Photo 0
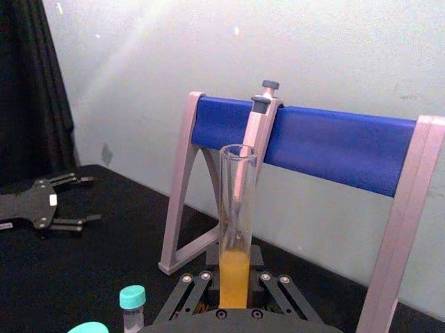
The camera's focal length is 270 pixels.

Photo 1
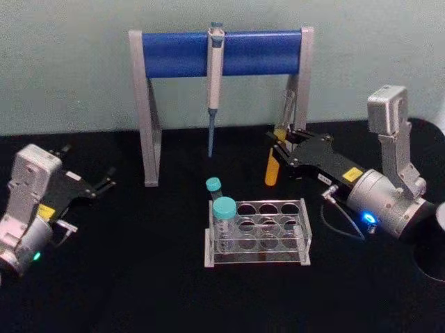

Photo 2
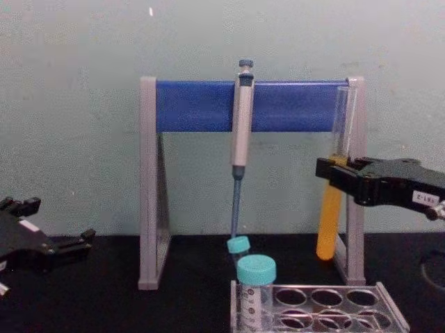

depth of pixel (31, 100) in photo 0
Roughly 85.4 cm from the viewpoint.

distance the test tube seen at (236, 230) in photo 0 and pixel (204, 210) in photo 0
Around 48.2 cm, point to point.

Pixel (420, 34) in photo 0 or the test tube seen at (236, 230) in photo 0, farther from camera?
Pixel (420, 34) in photo 0 is the farther one.

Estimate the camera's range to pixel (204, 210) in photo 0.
Around 59.9 cm.

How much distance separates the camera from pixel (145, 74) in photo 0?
Roughly 60.4 cm.

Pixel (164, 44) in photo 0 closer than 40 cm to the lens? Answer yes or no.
No

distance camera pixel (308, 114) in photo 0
I'd say 28.3 cm.

